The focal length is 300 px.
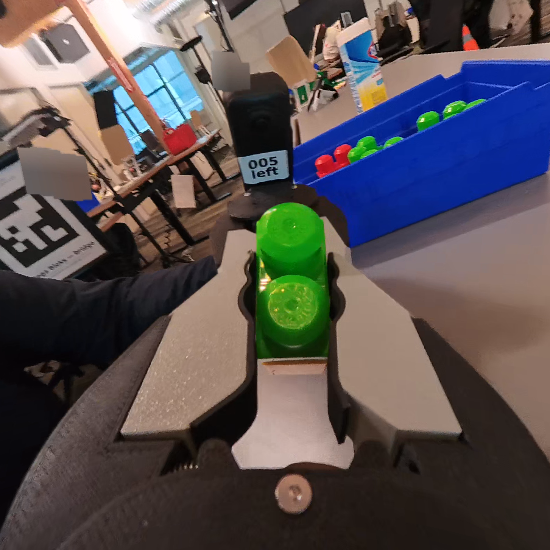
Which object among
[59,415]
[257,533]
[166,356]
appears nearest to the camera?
[257,533]

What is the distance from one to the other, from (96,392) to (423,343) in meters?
0.083

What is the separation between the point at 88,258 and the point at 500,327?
913 mm

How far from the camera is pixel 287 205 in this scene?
0.123 m

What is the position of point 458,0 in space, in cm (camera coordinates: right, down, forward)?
(104.2, -154.3, 171.4)

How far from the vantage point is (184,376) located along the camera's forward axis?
75 mm

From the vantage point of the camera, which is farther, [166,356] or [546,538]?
[166,356]

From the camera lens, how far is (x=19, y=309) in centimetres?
39.7

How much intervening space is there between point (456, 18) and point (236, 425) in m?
2.472

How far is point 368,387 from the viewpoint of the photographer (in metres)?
0.070

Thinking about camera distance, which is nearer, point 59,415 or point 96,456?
point 96,456

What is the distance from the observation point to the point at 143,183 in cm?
256.2

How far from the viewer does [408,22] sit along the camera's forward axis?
4.974m

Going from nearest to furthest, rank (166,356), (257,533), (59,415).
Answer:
(257,533), (166,356), (59,415)

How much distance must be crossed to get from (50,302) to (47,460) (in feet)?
1.428

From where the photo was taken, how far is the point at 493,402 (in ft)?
0.213

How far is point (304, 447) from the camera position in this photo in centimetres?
21.3

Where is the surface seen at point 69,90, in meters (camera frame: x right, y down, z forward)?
(-3.193, -2.863, 5.082)

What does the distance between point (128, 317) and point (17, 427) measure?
0.164m

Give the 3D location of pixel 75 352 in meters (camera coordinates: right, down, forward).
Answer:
(-0.269, 0.107, 0.429)

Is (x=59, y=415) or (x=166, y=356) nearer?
(x=166, y=356)

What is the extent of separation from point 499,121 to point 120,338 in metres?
0.512

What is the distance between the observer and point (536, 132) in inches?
11.39
